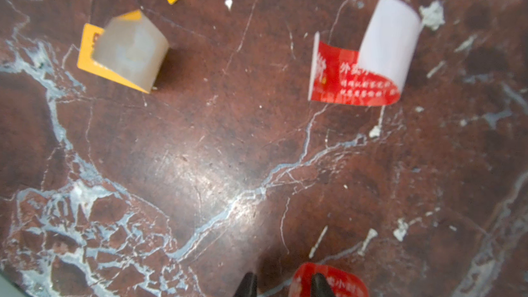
Getting the TCP in line with the marble at (x=145, y=196) takes 6.8 centimeters to the left and 2.5 centimeters up.
From the end effector fingertips to the red label at (x=343, y=84) it is 8.4 centimeters.
